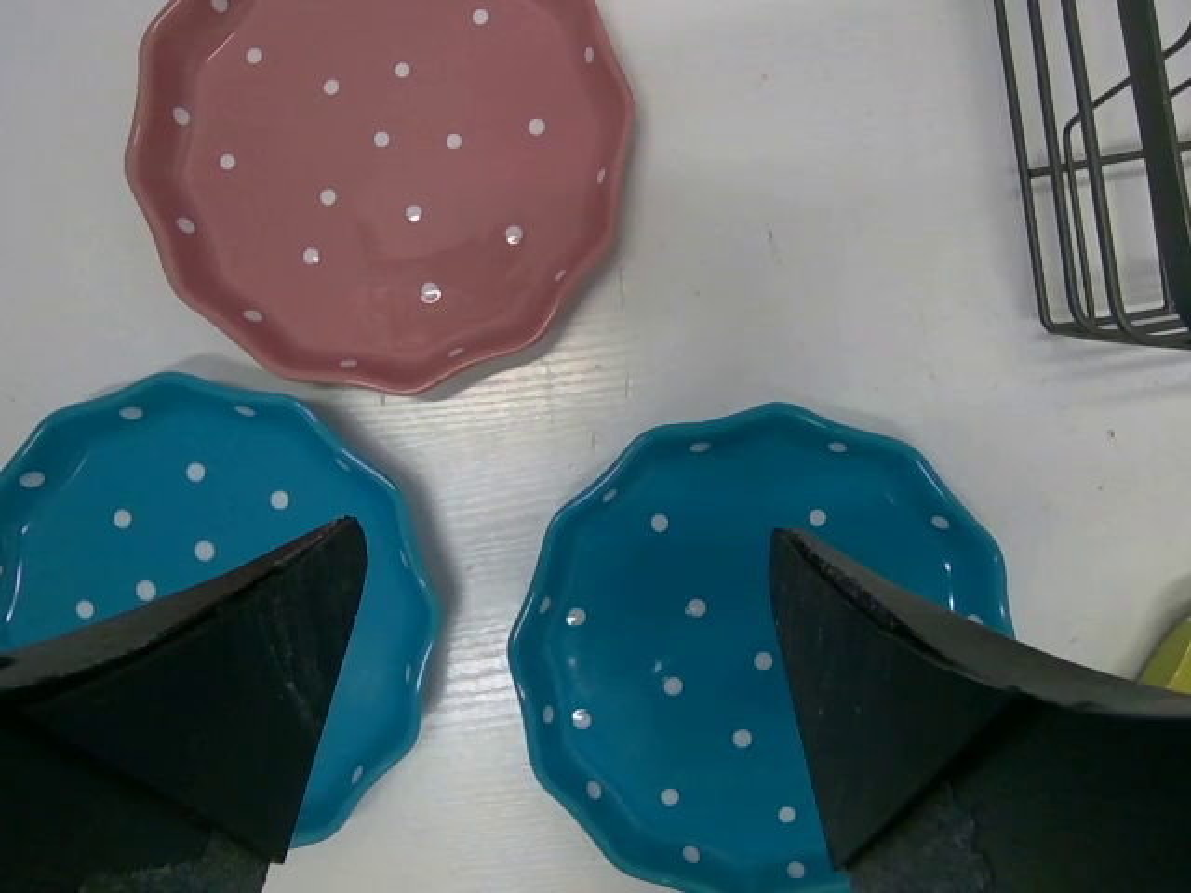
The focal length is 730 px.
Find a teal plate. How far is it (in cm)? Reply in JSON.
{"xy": [642, 646], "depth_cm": 29.4}
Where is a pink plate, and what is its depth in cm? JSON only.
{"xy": [378, 185], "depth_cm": 29.4}
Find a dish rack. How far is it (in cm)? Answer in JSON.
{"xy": [1106, 209], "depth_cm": 25.5}
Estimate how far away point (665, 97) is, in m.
0.298
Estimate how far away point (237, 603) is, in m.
0.099
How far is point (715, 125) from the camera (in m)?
0.298
